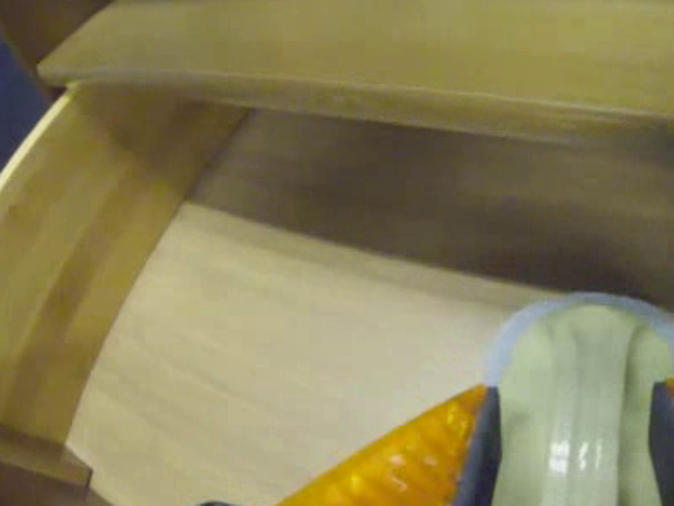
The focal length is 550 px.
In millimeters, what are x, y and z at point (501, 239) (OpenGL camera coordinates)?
(67, 6, -218)

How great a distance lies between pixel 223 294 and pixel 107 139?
10.5cm

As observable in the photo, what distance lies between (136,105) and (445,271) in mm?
186

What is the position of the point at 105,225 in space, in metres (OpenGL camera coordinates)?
(-0.127, 0.010, -0.275)

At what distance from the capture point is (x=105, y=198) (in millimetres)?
272

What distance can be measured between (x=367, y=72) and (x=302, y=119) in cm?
18.8

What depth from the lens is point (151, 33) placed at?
0.202 m

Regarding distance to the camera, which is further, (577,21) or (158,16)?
(158,16)

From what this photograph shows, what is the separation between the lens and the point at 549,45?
0.368ft

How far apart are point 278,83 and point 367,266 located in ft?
0.377

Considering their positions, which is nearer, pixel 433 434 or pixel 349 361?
pixel 433 434

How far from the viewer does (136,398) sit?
10.04 inches

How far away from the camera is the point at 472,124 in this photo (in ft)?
0.378

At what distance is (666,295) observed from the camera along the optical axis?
17.5 centimetres

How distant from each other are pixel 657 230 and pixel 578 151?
0.058m

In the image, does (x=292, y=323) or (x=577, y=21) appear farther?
(x=292, y=323)

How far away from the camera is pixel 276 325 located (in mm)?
242

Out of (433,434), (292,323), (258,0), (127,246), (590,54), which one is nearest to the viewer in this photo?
(590,54)

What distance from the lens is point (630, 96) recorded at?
95 millimetres

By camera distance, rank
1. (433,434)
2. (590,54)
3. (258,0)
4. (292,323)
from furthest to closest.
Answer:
(292,323) > (258,0) > (433,434) > (590,54)

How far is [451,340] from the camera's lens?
8.05 inches

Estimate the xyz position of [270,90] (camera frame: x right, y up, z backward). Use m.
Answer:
(-0.021, 0.049, -0.146)
